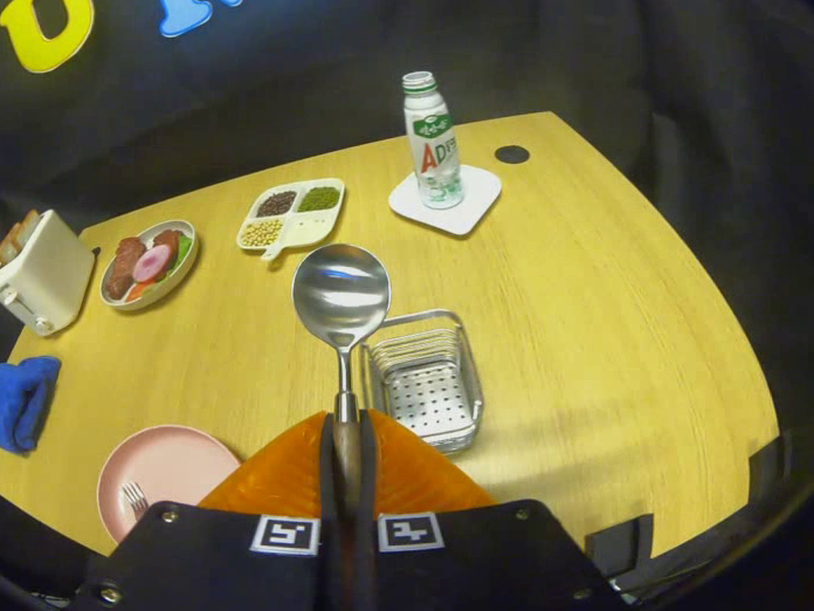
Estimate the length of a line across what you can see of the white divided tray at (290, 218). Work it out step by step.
Real span ~ 17.8 cm
Edge pixels: (238, 237), (344, 196)
Apparent span = sqrt((344 - 238)**2 + (237 - 196)**2) = 114 px
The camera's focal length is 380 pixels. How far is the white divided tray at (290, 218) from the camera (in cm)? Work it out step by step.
Distance from the camera = focal length * real span / apparent span = 380 * 17.8 / 114 = 59.3 cm
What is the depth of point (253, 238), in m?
0.561
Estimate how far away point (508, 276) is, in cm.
38.5
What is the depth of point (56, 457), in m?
0.334
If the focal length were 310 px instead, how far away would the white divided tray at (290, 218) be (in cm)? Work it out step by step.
Distance from the camera = focal length * real span / apparent span = 310 * 17.8 / 114 = 48.4 cm
